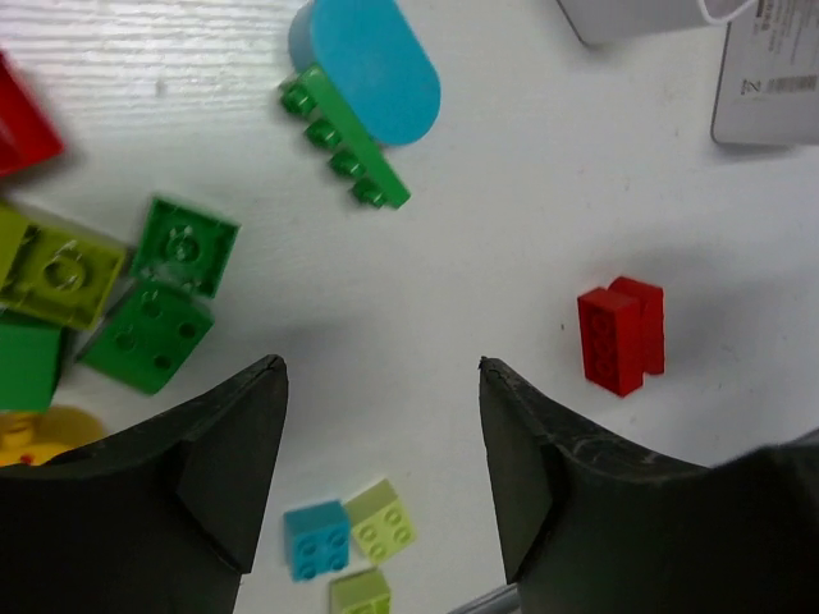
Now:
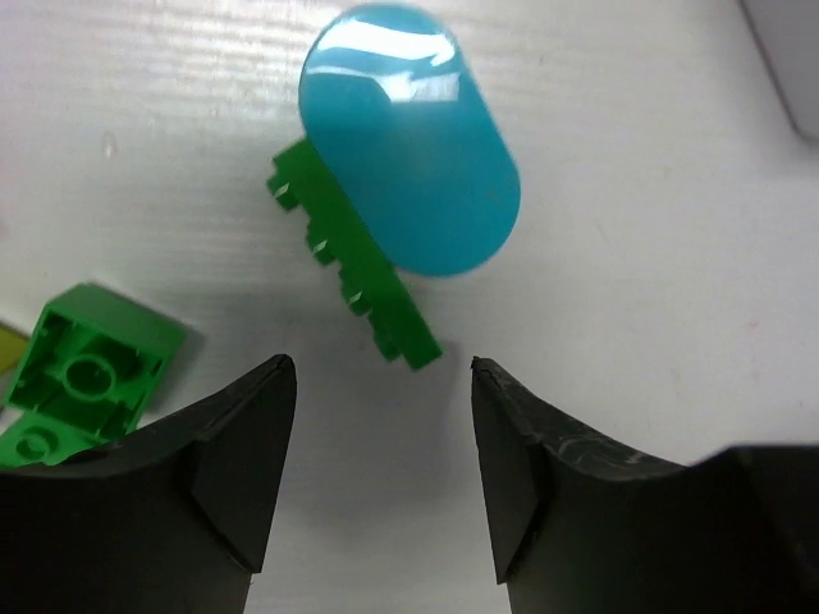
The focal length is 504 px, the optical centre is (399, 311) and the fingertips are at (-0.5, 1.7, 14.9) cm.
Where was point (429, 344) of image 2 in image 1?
[402, 190]
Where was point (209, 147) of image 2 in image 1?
[230, 85]
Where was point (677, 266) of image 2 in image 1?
[532, 136]
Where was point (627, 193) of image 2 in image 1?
[494, 90]
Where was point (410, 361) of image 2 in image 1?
[393, 203]
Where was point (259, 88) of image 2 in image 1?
[259, 40]
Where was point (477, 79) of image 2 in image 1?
[404, 14]
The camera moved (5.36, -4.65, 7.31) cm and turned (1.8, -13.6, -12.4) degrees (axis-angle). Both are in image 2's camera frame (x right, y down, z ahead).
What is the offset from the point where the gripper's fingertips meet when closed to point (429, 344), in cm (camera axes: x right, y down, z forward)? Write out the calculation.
In image 1: (402, 190)
Lens distortion: small
Corrected for the turn = (402, 190) rotated by (-1.8, 13.6, 12.4) degrees = (548, 219)
Parallax in y = 219 - 344 = -125 px
Pixels from centre = 219 - 311 = -92 px
Depth = (focal length * move down - pixels from centre * move ahead) / parallax = (504 * (-4.65) - (-92) * 7.31) / (-125) = (-2343.6 - (-672.52)) / (-125) = -1671.08 / (-125) = 13.4 cm
Right of the camera = (x - centre x) * depth / focal length = (429 - 399) * 13.4 / 504 = 0.8 cm
Down from the camera = (y - centre y) * depth / focal length = (344 - 311) * 13.4 / 504 = 0.9 cm
Offset = (right, down, depth) - fingertips = (0.8, 0.9, 13.4) - (-0.5, 1.7, 14.9) = (1.3, -0.8, -1.5) cm
If I closed now, would that point be between the fingertips? maybe
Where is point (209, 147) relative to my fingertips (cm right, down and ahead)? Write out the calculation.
In image 1: (230, 85)
Lens distortion: small
Corrected for the turn = (230, 85) rotated by (-1.8, 13.6, 12.4) degrees = (403, 95)
Parallax in x = 403 - 209 = 194 px
Pixels from centre = 403 - 399 = 4 px
Depth = (focal length * move right - pixels from centre * move ahead) / parallax = (504 * 5.36 - 4 * 7.31) / 194 = (2701.44 - 29.24) / 194 = 2672.2 / 194 = 13.8 cm
Right of the camera = (x - centre x) * depth / focal length = (209 - 399) * 13.8 / 504 = -5.2 cm
Down from the camera = (y - centre y) * depth / focal length = (147 - 311) * 13.8 / 504 = -4.5 cm
Offset = (right, down, depth) - fingertips = (-5.2, -4.5, 13.8) - (-0.5, 1.7, 14.9) = (-4.7, -6.2, -1.1) cm
If I closed now, would that point be between the fingertips? no
